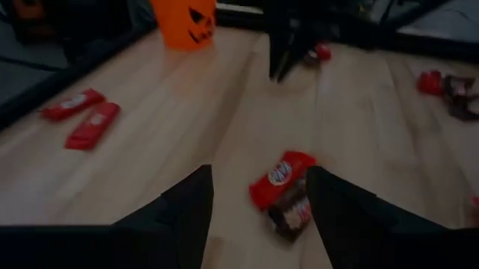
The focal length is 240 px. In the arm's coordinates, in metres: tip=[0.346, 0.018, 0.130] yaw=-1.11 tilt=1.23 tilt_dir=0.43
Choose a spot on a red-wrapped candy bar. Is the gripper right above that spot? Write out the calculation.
Red-wrapped candy bar: at (278, 178)
Going straight down, the gripper lands: below the picture
Gap right in the picture: about 0.038 m
Gap up in the picture: about 0.101 m
Picture right, in the arm's axes = (cos(yaw), sin(yaw)) = (cos(-1.11), sin(-1.11)) = (0.445, -0.896)
Picture up, in the arm's axes = (-sin(yaw), cos(yaw)) = (0.896, 0.445)
Move = gap right * picture right + gap up * picture up = 0.038 * (0.445, -0.896) + 0.101 * (0.896, 0.445) = (0.107, 0.011) m
Goal = tip + move = (0.346, 0.018) + (0.107, 0.011) = (0.453, 0.029) m
Distance to move = sqrt(0.107^2 + 0.011^2) = 0.108 m
Lined up (within 0.02 m)? 0.108 >= 0.02, so no
